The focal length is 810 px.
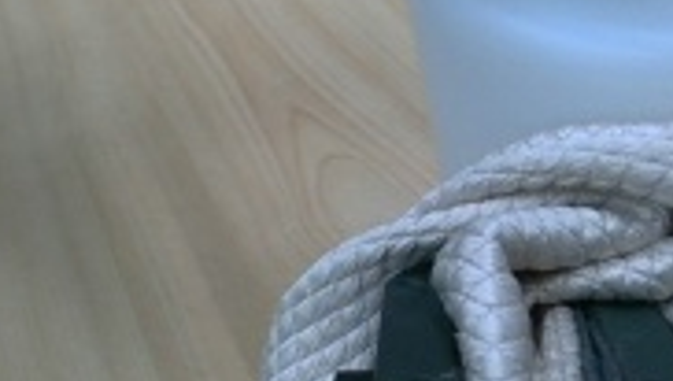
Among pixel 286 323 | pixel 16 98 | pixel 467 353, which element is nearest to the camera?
pixel 467 353

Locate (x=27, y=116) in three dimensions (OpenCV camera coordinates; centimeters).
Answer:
(-11.7, -2.7, 32.9)

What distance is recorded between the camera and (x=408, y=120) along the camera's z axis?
273 mm

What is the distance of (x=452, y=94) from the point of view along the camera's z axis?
9.8cm

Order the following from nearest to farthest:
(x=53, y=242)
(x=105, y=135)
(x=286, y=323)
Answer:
(x=286, y=323) < (x=53, y=242) < (x=105, y=135)

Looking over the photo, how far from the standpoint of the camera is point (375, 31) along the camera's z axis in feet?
1.028

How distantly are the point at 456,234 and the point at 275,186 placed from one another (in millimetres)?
178

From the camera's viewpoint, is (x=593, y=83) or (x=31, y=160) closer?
(x=593, y=83)

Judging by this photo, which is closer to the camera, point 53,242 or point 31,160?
point 53,242

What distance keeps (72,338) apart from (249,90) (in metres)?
0.112

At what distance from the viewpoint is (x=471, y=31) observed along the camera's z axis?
0.344 ft

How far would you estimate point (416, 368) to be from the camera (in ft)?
0.255

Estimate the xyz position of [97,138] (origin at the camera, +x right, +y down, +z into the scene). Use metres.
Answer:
(-0.085, -0.018, 0.308)

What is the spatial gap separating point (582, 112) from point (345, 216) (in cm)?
16.9

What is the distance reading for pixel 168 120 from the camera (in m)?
0.305

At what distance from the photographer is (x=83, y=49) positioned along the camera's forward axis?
353 millimetres

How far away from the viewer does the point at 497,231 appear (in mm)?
88

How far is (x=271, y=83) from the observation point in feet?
1.003

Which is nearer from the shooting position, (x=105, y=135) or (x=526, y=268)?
(x=526, y=268)

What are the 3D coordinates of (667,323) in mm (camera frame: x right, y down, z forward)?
(37, 15, 84)

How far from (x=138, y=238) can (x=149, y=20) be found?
127mm

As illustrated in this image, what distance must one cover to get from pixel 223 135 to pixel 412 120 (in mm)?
67
